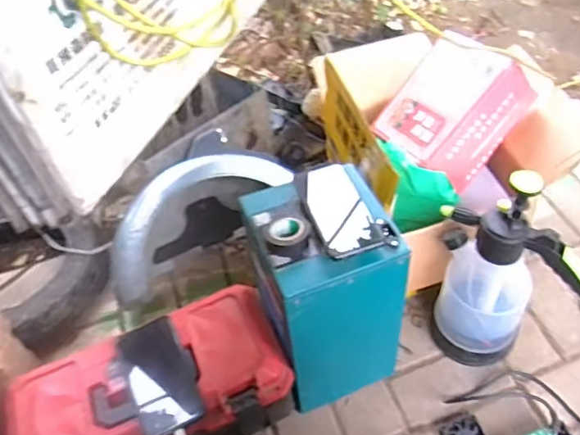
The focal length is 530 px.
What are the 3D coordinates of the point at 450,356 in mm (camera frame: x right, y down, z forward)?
(269, 232, 857)

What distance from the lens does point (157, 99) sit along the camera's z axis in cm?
82.8

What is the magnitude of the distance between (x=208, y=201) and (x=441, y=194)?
463 millimetres

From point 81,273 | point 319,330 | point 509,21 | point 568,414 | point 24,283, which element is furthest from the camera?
point 509,21

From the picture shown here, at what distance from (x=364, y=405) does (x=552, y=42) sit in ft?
3.823

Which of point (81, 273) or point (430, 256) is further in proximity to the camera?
point (81, 273)

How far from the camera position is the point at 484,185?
2.912ft

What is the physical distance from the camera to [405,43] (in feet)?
3.407

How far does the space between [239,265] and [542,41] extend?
3.497ft

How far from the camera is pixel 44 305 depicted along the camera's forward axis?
95.0 cm

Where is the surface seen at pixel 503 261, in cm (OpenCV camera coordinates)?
(30.3, 6.3, 72.3)

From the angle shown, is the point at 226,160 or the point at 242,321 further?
the point at 226,160

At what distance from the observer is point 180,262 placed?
1054mm

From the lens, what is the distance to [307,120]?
4.244 ft

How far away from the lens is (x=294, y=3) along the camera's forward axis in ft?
5.040

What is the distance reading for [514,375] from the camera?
2.768 feet

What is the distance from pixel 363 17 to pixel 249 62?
13.83 inches

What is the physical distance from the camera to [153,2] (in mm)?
763

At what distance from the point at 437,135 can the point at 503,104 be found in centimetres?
11.6

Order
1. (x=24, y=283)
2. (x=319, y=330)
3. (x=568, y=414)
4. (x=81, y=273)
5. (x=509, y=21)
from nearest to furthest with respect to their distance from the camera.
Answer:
(x=319, y=330) < (x=568, y=414) < (x=81, y=273) < (x=24, y=283) < (x=509, y=21)

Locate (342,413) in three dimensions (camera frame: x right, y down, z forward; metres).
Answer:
(0.086, 0.312, 0.842)

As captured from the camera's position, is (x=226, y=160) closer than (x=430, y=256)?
No

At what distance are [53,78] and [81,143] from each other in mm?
91
